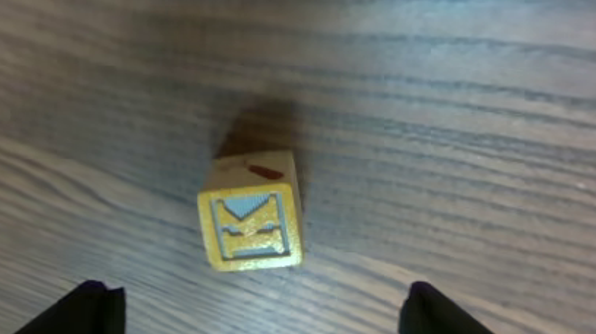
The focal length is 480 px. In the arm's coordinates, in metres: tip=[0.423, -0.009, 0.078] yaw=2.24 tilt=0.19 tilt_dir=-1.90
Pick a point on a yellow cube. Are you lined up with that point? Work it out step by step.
Yellow cube: pixel (249, 197)
Spot straight below the gripper: (260, 200)
Offset right in the image ≈ -0.003 m
Offset up in the image ≈ 0.001 m
Image right, in the arm's axes = (cos(yaw), sin(yaw)) = (cos(2.24), sin(2.24)) = (-0.620, 0.784)
Image up, in the arm's axes = (-sin(yaw), cos(yaw)) = (-0.784, -0.620)
Move = offset right × image right + offset up × image up = -0.003 × (-0.620, 0.784) + 0.001 × (-0.784, -0.620) = (0.001, -0.003) m
Goal = tip + move = (0.423, -0.009) + (0.001, -0.003) = (0.424, -0.012) m
Distance to move = √(0.001² + (-0.003)²) = 0.003 m
Lined up (within 0.02 m)? 0.003 < 0.02, so yes
